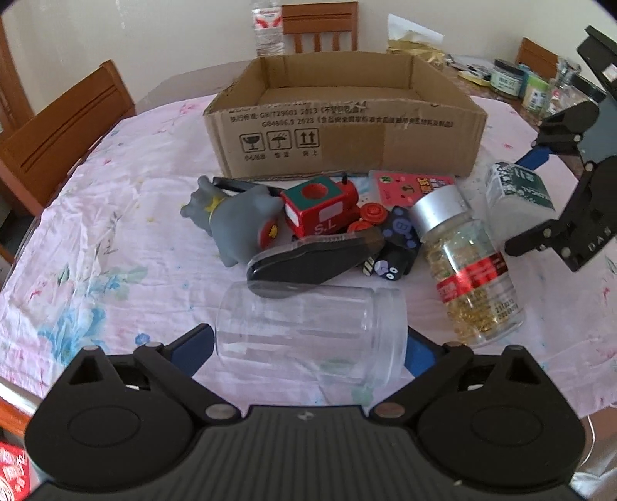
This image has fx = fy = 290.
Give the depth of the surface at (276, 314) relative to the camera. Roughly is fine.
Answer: 138 mm
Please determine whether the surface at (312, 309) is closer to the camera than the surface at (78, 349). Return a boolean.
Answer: True
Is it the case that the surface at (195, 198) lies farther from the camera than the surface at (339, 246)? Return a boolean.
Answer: True
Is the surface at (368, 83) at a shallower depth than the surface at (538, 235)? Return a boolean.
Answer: False
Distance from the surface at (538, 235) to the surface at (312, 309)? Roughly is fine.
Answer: 167 mm
